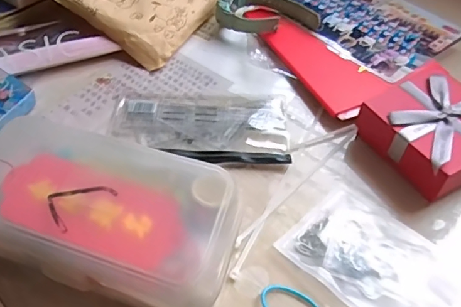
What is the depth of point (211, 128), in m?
0.443
